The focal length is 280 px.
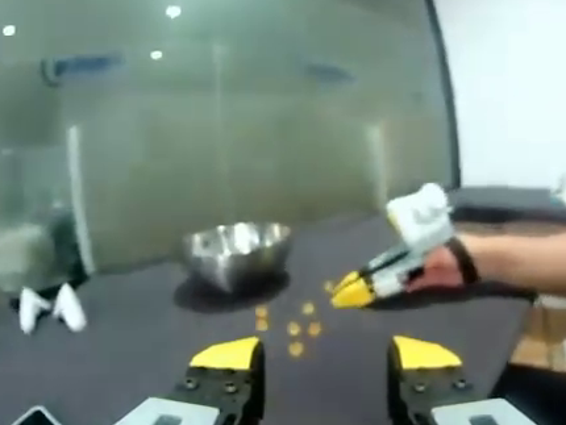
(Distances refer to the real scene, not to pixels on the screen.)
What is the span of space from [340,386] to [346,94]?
99.1cm

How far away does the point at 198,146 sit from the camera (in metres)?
0.730

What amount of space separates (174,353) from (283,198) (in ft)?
2.132

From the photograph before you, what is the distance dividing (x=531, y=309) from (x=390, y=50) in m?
1.247

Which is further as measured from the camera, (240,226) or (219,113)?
(219,113)

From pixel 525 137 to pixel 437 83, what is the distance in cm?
61.5

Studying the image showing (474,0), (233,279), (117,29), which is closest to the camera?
(233,279)

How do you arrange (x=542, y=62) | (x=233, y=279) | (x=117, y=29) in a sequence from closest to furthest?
(x=233, y=279) → (x=117, y=29) → (x=542, y=62)

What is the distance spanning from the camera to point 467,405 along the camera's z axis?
0.163ft

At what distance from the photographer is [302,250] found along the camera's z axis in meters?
0.639

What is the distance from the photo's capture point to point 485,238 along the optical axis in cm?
29.6

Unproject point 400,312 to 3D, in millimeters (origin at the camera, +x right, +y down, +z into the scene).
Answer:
(147, 130, 319)

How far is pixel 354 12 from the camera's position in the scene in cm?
95.0

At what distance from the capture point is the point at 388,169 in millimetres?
1126

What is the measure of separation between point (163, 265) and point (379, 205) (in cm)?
86.0

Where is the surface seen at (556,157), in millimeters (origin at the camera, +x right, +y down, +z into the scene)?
(1445, -298, 932)

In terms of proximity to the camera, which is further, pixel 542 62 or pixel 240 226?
pixel 542 62

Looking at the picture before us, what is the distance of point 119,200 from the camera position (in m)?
0.638

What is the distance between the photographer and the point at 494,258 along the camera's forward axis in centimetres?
28.0

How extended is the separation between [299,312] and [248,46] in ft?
2.526

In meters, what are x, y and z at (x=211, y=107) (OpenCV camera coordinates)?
(-0.210, -0.292, 0.733)

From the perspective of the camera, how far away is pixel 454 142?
1.437 m

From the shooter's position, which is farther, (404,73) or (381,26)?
(404,73)
